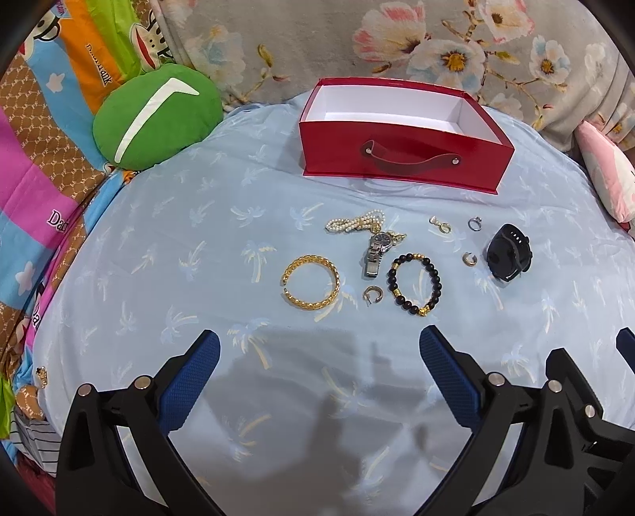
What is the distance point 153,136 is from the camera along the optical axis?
43.7 centimetres

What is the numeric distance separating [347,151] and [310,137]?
5.6cm

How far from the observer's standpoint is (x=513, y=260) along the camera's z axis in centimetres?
20.0

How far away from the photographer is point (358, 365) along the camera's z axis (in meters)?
0.192

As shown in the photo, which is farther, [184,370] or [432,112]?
[432,112]

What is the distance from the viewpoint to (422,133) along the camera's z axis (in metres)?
0.273

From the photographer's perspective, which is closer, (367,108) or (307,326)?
(307,326)

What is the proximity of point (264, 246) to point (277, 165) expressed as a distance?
183 mm

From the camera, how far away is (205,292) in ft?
0.812

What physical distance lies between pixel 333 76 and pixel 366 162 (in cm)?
37.3

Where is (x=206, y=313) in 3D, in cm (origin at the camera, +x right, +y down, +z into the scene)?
(-11.6, 5.8, 23.2)

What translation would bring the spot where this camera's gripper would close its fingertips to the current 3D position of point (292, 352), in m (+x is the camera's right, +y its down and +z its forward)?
(-0.022, 0.049, 0.073)

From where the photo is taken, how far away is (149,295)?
248 millimetres

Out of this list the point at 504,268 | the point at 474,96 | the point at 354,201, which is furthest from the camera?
the point at 474,96

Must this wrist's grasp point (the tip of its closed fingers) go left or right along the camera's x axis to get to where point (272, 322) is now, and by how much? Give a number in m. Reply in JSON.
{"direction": "left", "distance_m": 0.042}

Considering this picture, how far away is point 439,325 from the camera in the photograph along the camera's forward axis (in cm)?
20.5

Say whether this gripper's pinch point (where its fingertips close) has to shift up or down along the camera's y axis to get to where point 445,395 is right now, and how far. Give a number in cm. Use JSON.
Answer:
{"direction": "down", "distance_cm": 2.0}

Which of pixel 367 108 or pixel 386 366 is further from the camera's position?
pixel 367 108

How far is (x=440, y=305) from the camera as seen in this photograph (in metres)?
0.218

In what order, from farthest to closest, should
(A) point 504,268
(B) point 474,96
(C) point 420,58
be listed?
(B) point 474,96 > (C) point 420,58 > (A) point 504,268

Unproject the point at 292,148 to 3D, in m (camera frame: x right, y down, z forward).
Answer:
(-0.046, -0.205, 0.426)

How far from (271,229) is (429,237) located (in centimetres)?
19.4

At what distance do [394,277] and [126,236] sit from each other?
1.360 ft

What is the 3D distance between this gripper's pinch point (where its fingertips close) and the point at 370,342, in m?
0.096

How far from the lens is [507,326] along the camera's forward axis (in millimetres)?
191

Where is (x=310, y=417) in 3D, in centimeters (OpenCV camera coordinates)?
(-0.5, 12.9, 16.7)

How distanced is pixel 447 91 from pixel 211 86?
1.975ft
